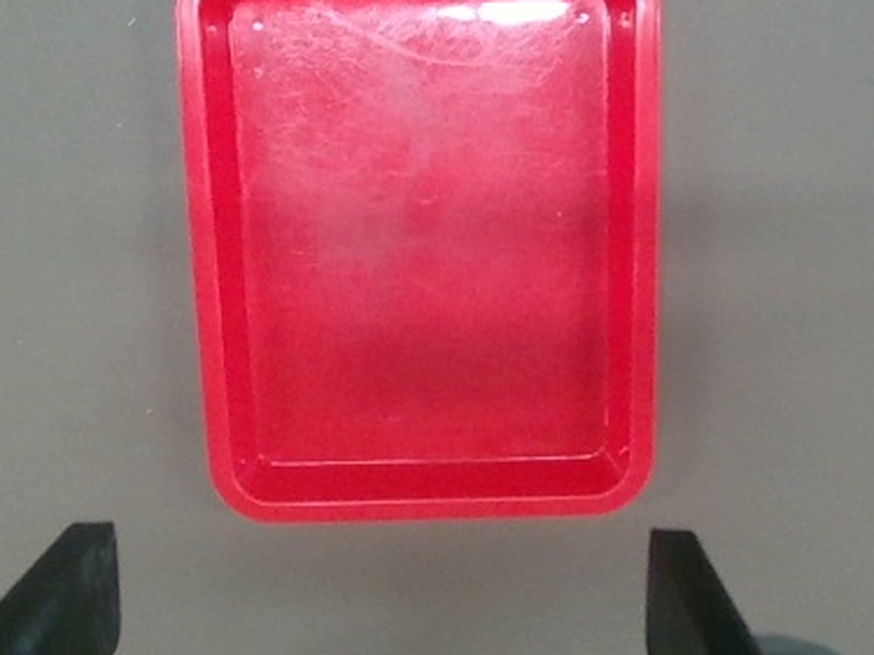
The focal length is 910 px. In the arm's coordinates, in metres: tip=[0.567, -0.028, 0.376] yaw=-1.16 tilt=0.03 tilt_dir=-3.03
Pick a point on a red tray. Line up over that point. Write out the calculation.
Red tray: pixel (423, 124)
Spot straight below the gripper: (431, 230)
Gap right in the image ≈ -0.004 m
Gap up in the image ≈ 0.063 m
Image right, in the arm's axes = (cos(yaw), sin(yaw)) = (cos(-1.16), sin(-1.16)) = (0.399, -0.917)
Image up, in the arm's axes = (-sin(yaw), cos(yaw)) = (0.917, 0.399)
Move = gap right × image right + gap up × image up = -0.004 × (0.399, -0.917) + 0.063 × (0.917, 0.399) = (0.056, 0.029) m
Goal = tip + move = (0.567, -0.028) + (0.056, 0.029) = (0.623, 0.001) m
Distance to move = √(0.056² + 0.029²) = 0.063 m
Lined up before moving (within 0.02 m)? 0.063 ≥ 0.02, so no
